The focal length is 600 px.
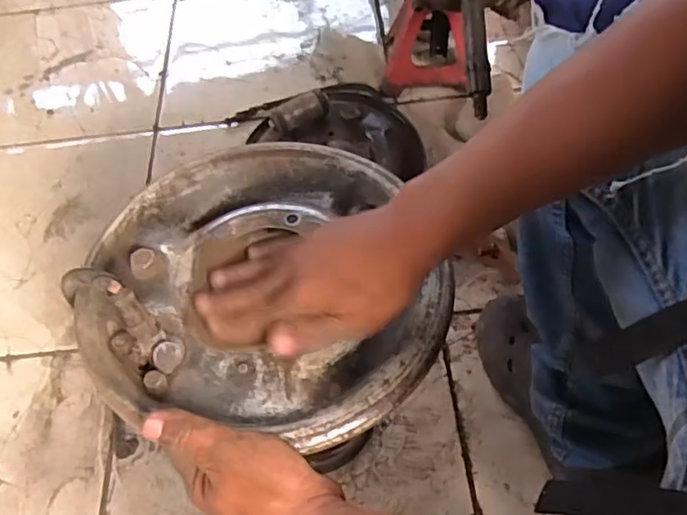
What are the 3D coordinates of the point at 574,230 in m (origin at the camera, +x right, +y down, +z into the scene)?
(0.190, -0.023, 0.495)

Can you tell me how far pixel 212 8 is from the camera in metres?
1.215

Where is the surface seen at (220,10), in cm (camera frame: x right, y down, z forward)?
(-24.6, -49.4, 120.1)

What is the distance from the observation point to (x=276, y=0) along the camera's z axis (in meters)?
1.210

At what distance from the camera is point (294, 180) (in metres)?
0.525

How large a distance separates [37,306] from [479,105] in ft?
2.073

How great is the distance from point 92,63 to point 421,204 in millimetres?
945

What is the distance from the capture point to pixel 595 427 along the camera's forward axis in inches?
21.20

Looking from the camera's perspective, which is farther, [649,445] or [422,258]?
[649,445]

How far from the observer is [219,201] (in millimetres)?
524

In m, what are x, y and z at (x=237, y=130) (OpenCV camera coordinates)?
(-0.177, -0.213, 1.008)

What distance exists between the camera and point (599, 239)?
431 millimetres

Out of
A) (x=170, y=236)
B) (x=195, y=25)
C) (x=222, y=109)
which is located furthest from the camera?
(x=195, y=25)

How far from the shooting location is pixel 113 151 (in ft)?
3.292

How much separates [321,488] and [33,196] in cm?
78.1

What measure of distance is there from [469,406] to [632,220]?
369 mm

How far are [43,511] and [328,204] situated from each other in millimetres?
483

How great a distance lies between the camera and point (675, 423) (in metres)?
0.382

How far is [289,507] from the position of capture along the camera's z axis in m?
0.337

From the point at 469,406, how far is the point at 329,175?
35.2 cm

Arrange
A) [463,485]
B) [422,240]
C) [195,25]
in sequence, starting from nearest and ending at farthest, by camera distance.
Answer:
[422,240]
[463,485]
[195,25]

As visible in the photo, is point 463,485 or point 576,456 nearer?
point 576,456
